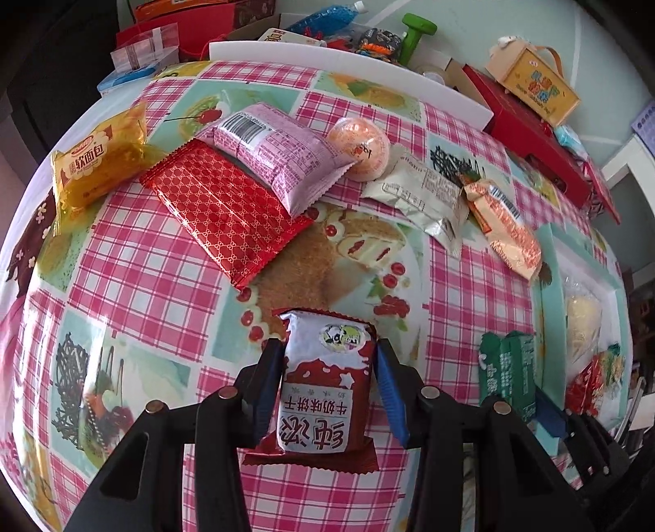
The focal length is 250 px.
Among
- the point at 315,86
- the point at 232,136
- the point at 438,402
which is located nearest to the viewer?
the point at 438,402

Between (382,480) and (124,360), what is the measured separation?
0.17 m

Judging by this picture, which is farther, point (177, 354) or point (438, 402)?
point (177, 354)

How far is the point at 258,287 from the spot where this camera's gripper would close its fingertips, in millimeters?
49

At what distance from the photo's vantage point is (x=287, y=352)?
0.345 feet

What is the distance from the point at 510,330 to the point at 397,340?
109 millimetres

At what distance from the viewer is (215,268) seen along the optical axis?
135 millimetres

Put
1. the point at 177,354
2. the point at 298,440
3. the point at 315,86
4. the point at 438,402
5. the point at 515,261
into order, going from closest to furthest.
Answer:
the point at 438,402
the point at 298,440
the point at 177,354
the point at 515,261
the point at 315,86

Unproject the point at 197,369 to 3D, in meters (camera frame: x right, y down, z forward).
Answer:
(-0.068, 0.046, 0.115)

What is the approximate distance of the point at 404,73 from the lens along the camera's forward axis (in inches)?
8.75

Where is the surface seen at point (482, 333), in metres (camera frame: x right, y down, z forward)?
(0.113, 0.038, 0.155)

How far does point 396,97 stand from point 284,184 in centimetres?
19.5

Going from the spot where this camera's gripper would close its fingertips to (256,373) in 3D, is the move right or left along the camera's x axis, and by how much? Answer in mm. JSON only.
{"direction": "left", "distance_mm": 26}

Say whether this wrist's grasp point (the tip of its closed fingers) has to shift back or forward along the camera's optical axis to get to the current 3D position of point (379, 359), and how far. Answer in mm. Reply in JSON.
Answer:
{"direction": "back", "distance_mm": 24}

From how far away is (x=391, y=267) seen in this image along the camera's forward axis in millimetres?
156

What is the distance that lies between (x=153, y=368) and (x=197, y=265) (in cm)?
6.6

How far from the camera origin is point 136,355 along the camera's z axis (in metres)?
0.11

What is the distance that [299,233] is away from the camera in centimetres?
15.2

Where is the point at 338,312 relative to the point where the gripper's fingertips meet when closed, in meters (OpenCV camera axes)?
(0.007, -0.017, 0.010)

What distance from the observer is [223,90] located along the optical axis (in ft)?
0.58

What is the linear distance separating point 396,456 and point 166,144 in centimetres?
27.9

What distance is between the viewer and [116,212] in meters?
0.13

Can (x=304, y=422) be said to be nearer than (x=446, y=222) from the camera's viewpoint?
Yes

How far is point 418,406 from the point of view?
7.3 centimetres

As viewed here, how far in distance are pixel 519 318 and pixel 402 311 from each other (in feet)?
0.40

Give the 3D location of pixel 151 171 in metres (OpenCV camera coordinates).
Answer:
(-0.125, -0.079, 0.135)

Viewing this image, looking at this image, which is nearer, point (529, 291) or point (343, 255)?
point (343, 255)
